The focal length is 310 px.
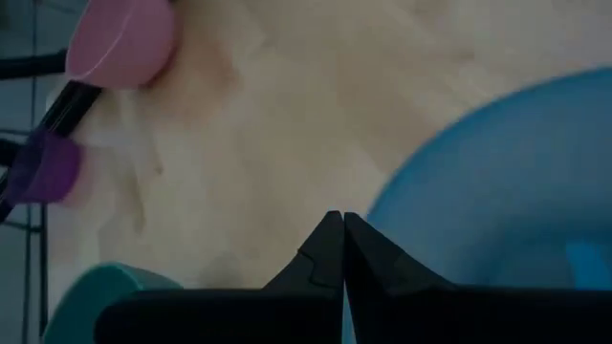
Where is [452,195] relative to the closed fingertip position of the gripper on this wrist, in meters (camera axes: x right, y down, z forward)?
(0.053, -0.009, 0.025)

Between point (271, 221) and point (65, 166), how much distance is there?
0.379 meters

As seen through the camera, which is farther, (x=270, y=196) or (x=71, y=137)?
(x=71, y=137)

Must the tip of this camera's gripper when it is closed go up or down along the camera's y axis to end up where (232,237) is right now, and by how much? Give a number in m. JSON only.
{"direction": "down", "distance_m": 0.032}

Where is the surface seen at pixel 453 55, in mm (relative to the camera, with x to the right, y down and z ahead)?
(91, -73, 192)

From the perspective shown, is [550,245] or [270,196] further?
[270,196]

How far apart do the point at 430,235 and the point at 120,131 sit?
411 millimetres

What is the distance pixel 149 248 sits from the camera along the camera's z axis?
0.303 m

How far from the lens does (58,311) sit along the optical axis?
8.66 inches

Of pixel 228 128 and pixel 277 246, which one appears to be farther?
pixel 228 128

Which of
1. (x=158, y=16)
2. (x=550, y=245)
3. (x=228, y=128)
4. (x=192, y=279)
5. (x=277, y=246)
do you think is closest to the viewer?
(x=550, y=245)

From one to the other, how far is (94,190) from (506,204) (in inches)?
17.76

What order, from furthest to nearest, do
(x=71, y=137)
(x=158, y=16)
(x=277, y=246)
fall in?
1. (x=71, y=137)
2. (x=158, y=16)
3. (x=277, y=246)

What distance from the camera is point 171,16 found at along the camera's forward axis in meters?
0.357

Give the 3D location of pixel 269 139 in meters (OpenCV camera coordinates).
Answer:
(-0.031, -0.028, 0.256)

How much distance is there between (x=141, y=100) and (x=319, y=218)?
1.034ft

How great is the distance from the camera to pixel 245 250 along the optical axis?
0.778 ft

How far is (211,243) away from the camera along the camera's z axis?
0.259 meters

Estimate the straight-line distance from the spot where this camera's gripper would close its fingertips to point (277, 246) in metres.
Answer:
0.122

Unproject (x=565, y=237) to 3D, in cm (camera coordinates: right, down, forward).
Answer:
(10.7, 2.6, 12.7)

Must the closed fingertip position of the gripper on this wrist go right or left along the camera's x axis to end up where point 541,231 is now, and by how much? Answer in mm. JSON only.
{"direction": "right", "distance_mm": 88}

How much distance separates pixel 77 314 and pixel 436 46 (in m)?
0.313

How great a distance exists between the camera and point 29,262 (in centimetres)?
45.0

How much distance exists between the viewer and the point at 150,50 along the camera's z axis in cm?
33.7

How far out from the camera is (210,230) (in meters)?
0.263

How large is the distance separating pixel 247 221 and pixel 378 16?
18.5 centimetres

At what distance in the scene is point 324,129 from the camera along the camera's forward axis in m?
0.229
